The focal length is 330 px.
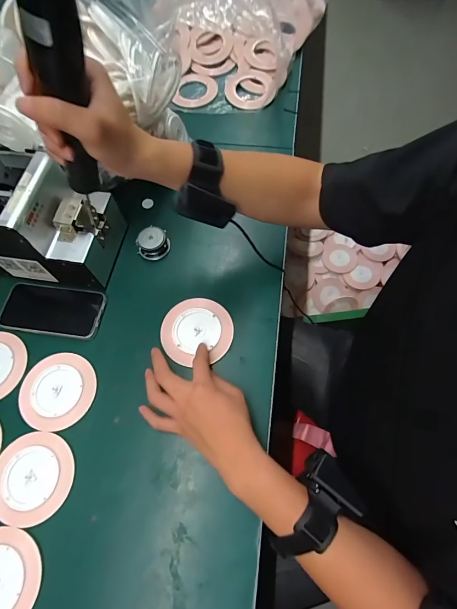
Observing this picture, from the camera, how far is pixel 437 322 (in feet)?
0.930

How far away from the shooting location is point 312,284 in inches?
38.97

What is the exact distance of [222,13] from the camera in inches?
22.09

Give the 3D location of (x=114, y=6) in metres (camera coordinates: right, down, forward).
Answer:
(-0.156, -0.409, 0.455)

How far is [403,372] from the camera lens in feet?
1.037

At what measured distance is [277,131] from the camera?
2.072 feet

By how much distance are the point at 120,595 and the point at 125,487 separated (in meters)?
0.102

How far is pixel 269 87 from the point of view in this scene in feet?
2.113

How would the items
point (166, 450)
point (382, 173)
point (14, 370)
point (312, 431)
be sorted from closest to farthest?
point (382, 173) < point (166, 450) < point (14, 370) < point (312, 431)

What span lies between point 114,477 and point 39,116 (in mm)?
386

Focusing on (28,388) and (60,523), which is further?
(28,388)

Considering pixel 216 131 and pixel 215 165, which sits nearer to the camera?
pixel 215 165

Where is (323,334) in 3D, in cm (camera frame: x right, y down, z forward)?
(18.2, 5.8, 63.4)

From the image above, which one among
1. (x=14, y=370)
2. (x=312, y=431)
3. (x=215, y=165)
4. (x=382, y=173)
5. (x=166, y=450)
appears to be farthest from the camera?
(x=312, y=431)

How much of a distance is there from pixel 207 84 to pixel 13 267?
20.78 inches

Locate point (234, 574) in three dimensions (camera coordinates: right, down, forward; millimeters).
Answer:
(6, 290, 357)

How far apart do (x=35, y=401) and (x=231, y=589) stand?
323 millimetres

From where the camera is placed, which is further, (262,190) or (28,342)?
(28,342)

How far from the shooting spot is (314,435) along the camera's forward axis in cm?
56.7

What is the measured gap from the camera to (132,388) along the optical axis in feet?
1.490

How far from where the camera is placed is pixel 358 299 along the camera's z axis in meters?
0.933

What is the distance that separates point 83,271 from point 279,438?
0.470m

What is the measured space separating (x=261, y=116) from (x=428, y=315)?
0.538m
